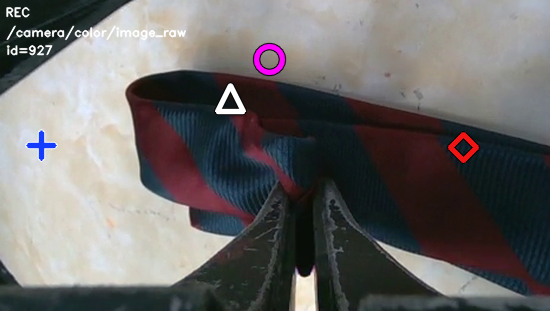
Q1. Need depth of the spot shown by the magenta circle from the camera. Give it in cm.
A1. ~17.9 centimetres.

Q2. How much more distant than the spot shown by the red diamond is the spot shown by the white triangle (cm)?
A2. ~4.6 centimetres.

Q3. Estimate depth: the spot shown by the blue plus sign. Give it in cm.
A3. ~31.0 centimetres.

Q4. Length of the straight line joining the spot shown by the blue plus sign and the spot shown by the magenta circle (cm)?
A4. ~18.8 centimetres.

